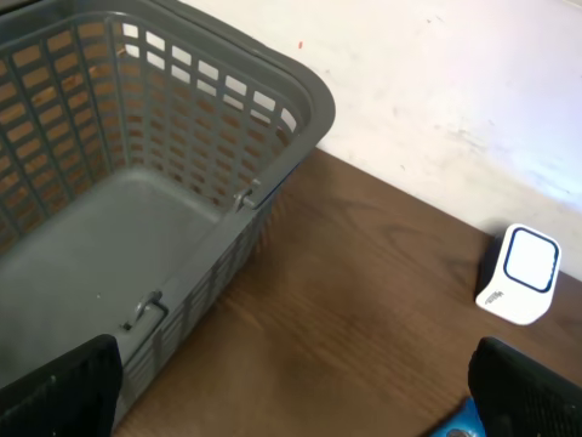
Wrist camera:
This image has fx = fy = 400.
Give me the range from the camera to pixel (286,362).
48.5 cm
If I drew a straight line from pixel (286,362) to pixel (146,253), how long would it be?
22.3 cm
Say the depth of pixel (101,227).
50.6 cm
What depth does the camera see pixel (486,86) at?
51.9 cm
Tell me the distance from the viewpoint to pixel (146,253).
49.8 cm
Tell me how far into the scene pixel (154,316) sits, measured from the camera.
19.8 cm
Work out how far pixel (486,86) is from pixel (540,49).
7.2 cm
